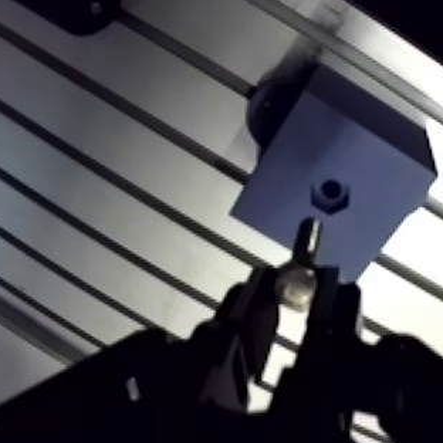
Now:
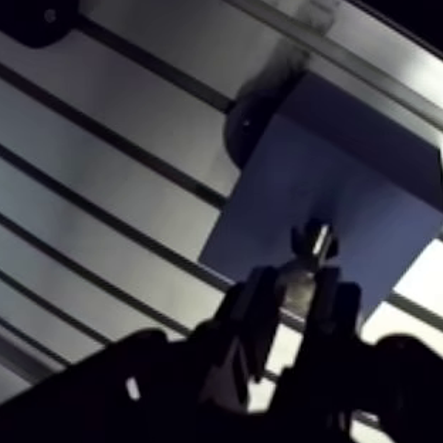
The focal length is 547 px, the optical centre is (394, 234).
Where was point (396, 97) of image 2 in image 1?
[393, 87]
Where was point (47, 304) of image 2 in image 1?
[64, 273]
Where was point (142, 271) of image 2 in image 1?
[162, 239]
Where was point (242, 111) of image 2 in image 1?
[263, 96]
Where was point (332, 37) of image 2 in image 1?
[341, 36]
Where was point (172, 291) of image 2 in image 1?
[190, 259]
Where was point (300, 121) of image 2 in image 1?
[323, 99]
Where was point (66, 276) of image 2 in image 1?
[86, 245]
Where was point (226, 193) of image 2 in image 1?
[248, 169]
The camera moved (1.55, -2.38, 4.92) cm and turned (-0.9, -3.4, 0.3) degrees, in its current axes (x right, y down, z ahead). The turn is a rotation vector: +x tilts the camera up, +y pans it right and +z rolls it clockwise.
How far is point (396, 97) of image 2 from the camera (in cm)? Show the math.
Match in image 1: (393, 87)
Lens distortion: too large to triangulate
Depth by eye ~ 25.5 cm
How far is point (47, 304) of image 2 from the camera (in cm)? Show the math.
Match in image 1: (64, 273)
Lens distortion: too large to triangulate
Depth by eye ~ 32.8 cm
